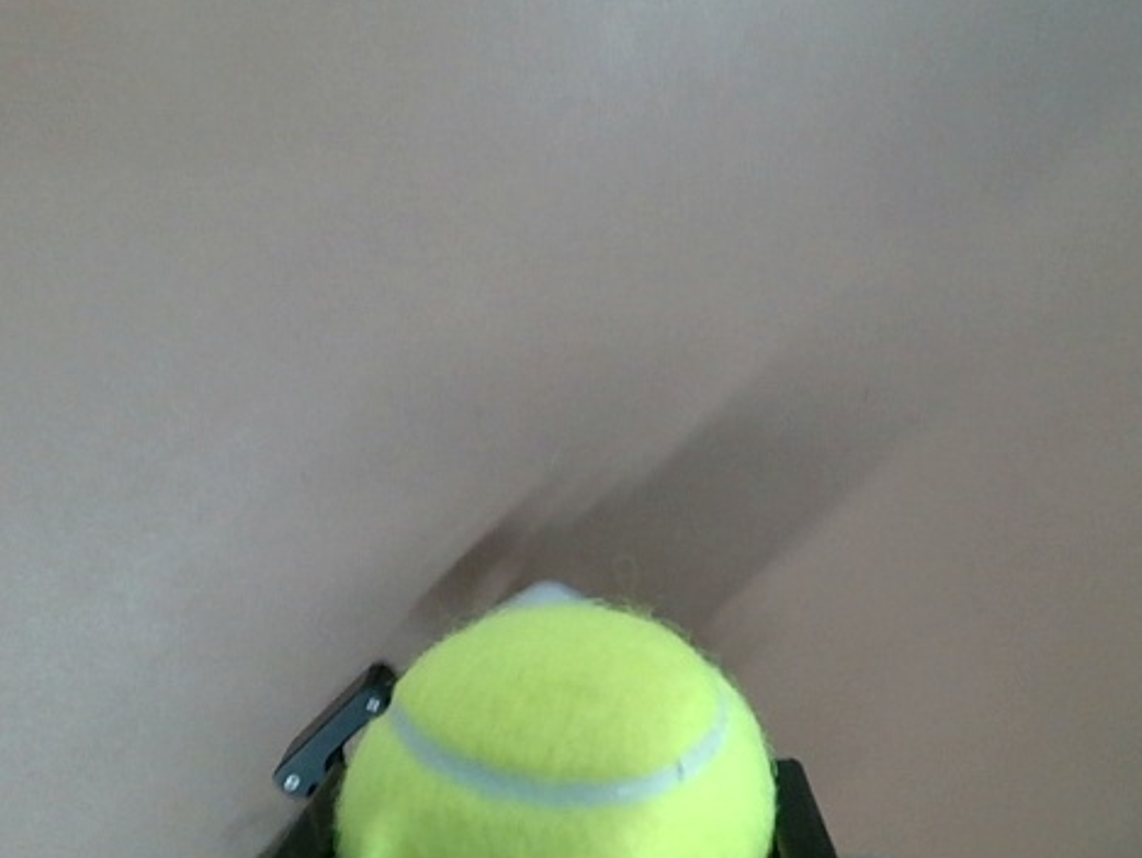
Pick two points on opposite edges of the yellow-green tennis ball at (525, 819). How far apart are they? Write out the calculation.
Physical size ≈ 5.9 cm
Edges: (338, 819), (773, 819)
Apparent size = 773 − 338 = 435 px
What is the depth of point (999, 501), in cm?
47.5
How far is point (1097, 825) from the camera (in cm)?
53.1
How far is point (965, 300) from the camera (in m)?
0.445
